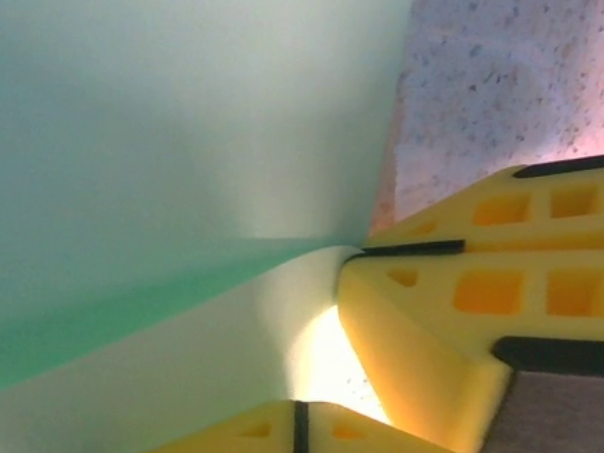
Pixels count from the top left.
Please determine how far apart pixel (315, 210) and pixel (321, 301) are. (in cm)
approx. 1.8 cm
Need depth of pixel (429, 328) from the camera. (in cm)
approx. 7.7 cm
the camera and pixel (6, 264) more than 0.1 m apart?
no
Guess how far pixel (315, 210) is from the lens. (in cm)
approx. 9.4 cm
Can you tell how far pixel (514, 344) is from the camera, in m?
approx. 0.069 m
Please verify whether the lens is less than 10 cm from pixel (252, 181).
yes
